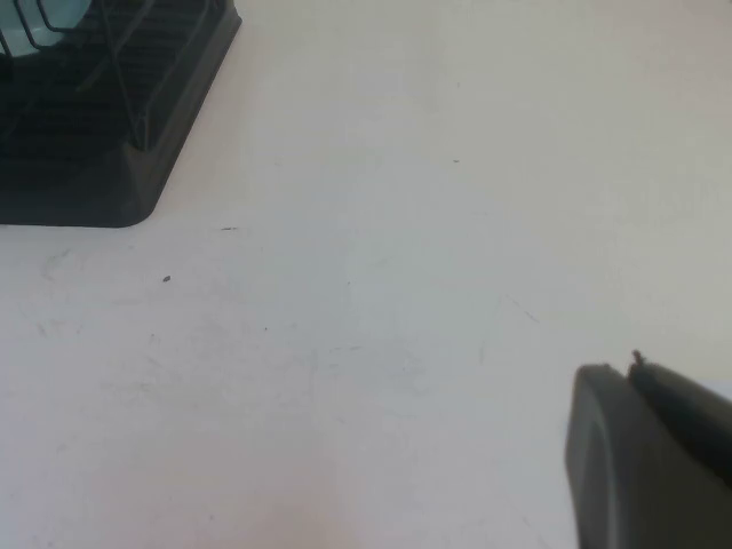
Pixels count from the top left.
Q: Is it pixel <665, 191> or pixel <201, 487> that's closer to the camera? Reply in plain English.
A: Should be pixel <201, 487>.
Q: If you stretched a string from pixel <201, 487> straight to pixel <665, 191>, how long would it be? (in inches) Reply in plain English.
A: Roughly 11.6 in.
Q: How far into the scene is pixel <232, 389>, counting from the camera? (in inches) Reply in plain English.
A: That's 11.2 in.
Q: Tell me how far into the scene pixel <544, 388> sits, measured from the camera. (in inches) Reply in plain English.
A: Looks like 11.1 in.
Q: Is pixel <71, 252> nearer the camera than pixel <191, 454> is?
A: Nope
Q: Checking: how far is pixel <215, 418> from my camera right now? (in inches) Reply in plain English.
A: I'd estimate 10.8 in.
